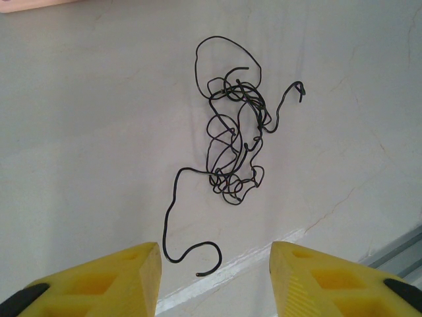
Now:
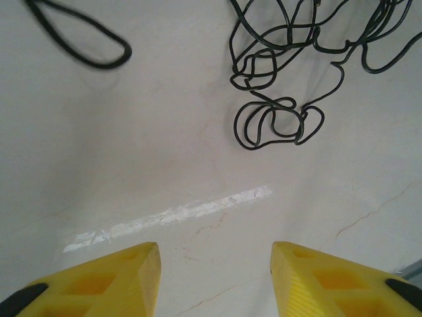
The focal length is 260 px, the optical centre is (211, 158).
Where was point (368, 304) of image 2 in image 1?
on the gripper
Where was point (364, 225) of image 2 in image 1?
[324, 223]
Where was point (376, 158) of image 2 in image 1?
[317, 177]
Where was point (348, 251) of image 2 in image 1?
[318, 244]
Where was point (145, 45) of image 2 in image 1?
[160, 151]
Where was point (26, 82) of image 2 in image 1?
[113, 181]
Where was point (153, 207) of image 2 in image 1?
[179, 230]
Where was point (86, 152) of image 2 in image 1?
[142, 207]
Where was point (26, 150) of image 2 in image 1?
[116, 212]
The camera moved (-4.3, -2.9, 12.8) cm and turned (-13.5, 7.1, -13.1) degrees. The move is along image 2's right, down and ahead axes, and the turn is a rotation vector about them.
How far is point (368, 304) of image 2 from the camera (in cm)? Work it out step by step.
Same point in image 1: it moves with the camera, so can't triangulate
Depth: about 5.9 cm
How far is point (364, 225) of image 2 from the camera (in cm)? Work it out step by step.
Same point in image 1: (324, 223)
Lens distortion: small
With the camera's turn undone = (324, 223) rotated by (13.5, -7.1, 13.1) degrees = (275, 178)
Disparity in x = 275 - 364 = -89 px
Pixels from centre = 275 - 211 = 64 px
Depth = (focal length * move right - pixels from centre * move ahead) / disparity = (260 * (-4.3) - 64 * 12.8) / (-89) = (-1118 - 819.2) / (-89) = -1937.2 / (-89) = 21.8 cm
